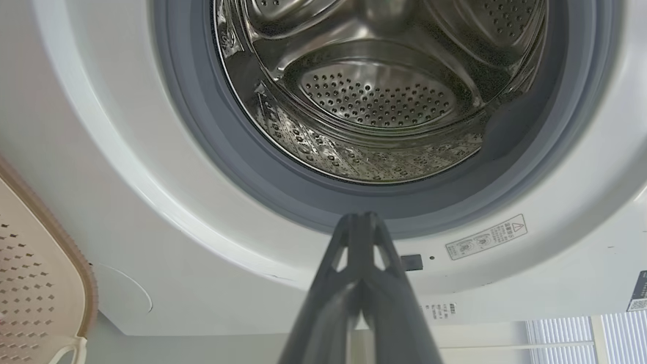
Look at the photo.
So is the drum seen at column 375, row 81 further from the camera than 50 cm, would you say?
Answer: yes
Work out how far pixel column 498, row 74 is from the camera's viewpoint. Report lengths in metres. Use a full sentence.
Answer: The estimated depth of pixel column 498, row 74 from the camera is 0.656 m.
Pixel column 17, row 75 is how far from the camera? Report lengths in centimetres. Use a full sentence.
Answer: Pixel column 17, row 75 sits 32.0 cm from the camera.
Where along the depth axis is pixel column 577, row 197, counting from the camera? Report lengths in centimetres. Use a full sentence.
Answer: Measured from the camera, pixel column 577, row 197 is 28.7 cm away.
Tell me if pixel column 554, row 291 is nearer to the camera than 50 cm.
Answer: yes
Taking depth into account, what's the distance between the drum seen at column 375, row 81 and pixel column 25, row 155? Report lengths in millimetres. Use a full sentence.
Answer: Taking depth into account, the drum seen at column 375, row 81 and pixel column 25, row 155 are 567 mm apart.
